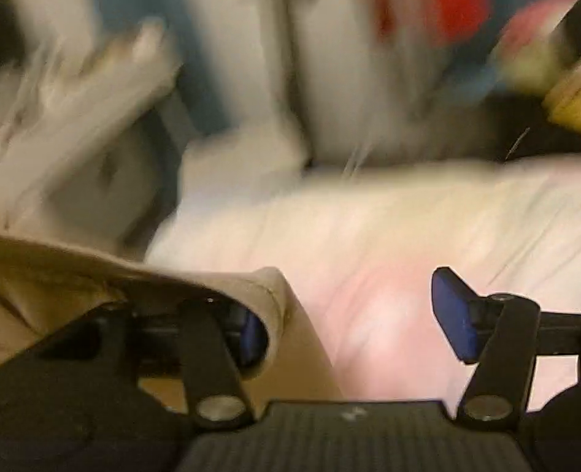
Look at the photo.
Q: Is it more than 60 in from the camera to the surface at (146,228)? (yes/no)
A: Yes
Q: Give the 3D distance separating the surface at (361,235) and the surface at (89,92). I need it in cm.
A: roughly 124.9 cm
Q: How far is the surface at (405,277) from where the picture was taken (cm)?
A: 50.9 cm or so.
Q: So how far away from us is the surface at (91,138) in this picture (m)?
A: That's 1.437 m.
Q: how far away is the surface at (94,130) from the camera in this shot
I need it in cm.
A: Its depth is about 144.8 cm.
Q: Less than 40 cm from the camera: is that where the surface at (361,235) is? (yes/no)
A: No
